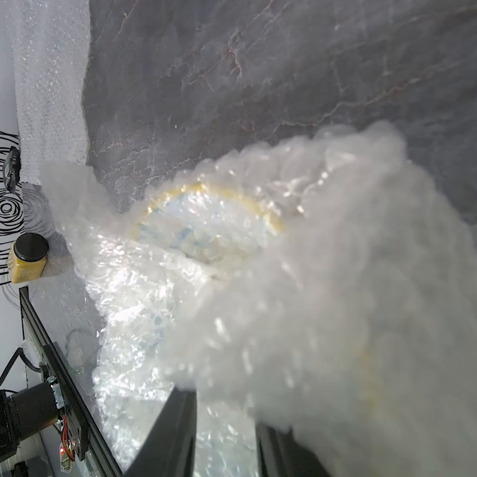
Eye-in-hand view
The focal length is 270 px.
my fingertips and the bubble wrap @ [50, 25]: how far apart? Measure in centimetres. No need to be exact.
about 40 cm

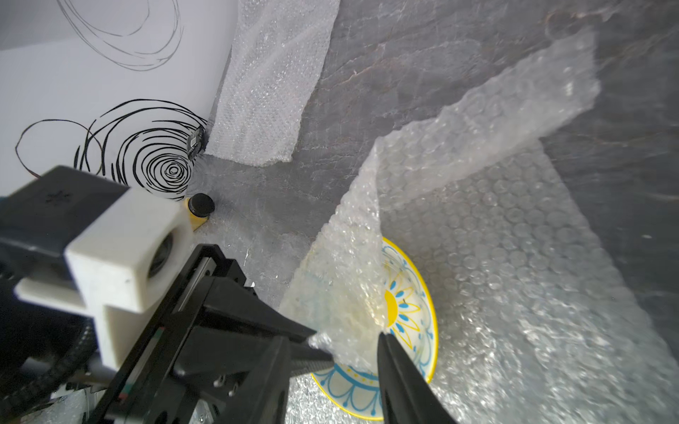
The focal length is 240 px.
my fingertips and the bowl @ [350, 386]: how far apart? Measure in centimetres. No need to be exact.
about 11 cm

